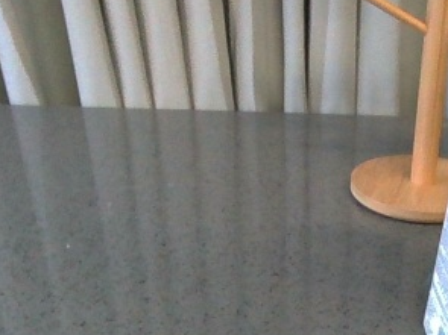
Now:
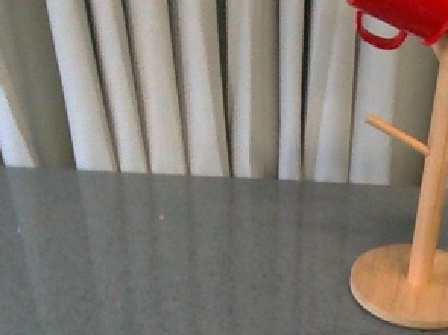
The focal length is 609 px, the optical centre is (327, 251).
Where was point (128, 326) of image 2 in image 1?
[116, 219]
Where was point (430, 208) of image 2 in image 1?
[431, 94]
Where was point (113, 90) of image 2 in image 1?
[114, 17]
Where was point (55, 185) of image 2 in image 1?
[58, 118]
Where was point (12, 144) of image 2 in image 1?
[17, 80]
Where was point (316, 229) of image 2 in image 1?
[319, 147]
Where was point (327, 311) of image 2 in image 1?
[324, 208]
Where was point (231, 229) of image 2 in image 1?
[231, 147]
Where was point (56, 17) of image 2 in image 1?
out of view
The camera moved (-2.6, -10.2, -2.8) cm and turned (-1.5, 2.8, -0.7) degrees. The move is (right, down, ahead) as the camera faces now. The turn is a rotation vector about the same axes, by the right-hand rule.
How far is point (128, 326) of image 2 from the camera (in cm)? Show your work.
Same point in image 1: (116, 219)
Lens distortion: small
Corrected for the turn = (116, 219) rotated by (1.5, -2.8, 0.7) degrees = (82, 199)
Shift in y = 199 − 326 = -127 px
Pixels from centre = 199 − 251 = -52 px
Depth = (focal length × move down − pixels from centre × move ahead) ÷ shift = (609 × (-10.2) − (-52) × (-2.8)) ÷ (-127) = (-6211.8 − 145.6) ÷ (-127) = -6357.4 ÷ (-127) = 50.1 cm
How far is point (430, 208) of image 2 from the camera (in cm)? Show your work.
Same point in image 1: (431, 94)
Lens distortion: small
Corrected for the turn = (431, 94) rotated by (1.5, -2.8, 0.7) degrees = (403, 79)
Shift in y = 79 − 208 = -129 px
Pixels from centre = 79 − 251 = -172 px
Depth = (focal length × move down − pixels from centre × move ahead) ÷ shift = (609 × (-10.2) − (-172) × (-2.8)) ÷ (-129) = (-6211.8 − 481.6) ÷ (-129) = -6693.4 ÷ (-129) = 51.9 cm
